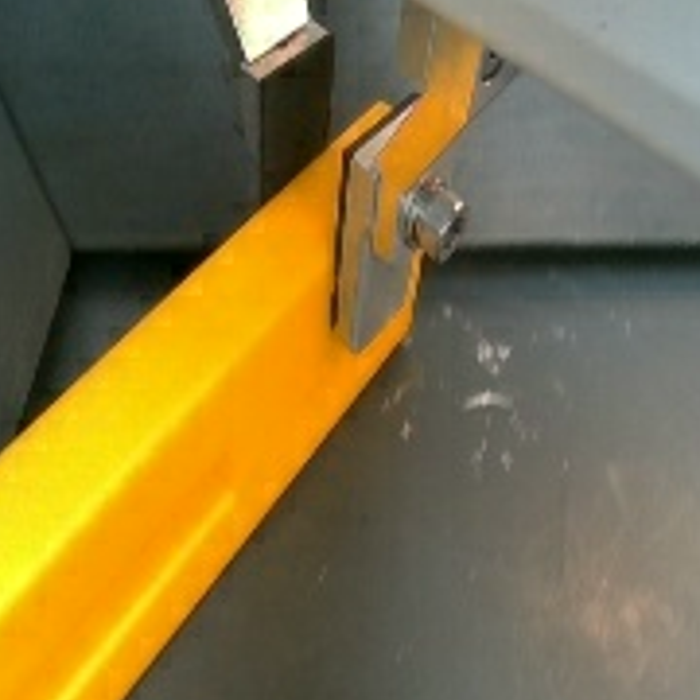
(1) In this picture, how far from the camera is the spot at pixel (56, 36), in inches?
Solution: 7.7
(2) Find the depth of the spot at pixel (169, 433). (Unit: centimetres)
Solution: 11.3
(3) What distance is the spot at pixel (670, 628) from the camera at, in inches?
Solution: 5.8
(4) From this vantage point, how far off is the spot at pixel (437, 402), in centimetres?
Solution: 18.1
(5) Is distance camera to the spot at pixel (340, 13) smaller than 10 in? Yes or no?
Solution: yes
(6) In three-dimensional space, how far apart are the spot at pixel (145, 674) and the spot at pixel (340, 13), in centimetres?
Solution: 15.8
